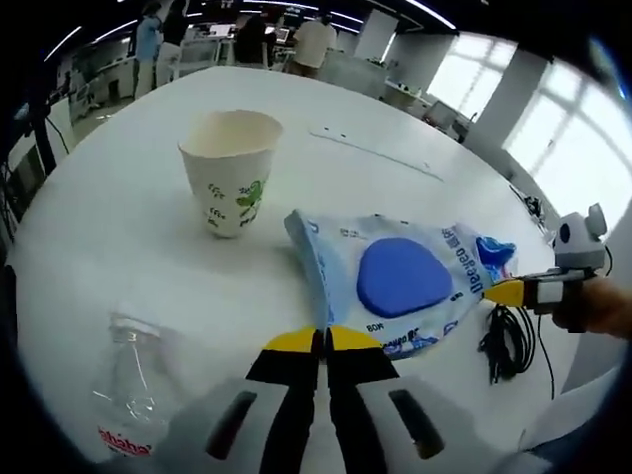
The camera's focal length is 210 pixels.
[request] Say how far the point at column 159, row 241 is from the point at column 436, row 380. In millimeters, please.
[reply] Best guess: 255 millimeters.
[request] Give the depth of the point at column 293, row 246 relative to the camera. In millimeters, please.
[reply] Estimated at 172 millimeters.
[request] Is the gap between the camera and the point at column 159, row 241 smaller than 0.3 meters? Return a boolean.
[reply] True
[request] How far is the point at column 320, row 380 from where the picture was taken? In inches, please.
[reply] The point at column 320, row 380 sits about 4.3 inches away.
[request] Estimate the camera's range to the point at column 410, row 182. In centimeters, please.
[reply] 31.1 centimeters or so.
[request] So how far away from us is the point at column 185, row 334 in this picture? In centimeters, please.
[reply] Estimated at 10.6 centimeters.
